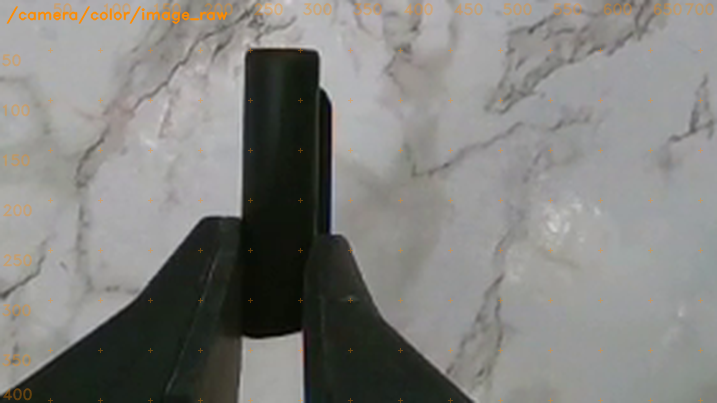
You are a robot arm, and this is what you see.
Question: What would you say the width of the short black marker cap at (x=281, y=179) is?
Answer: 1.2 cm

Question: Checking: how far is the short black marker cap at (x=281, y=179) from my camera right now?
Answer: 14.4 cm

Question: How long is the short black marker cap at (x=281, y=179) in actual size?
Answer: 4.1 cm

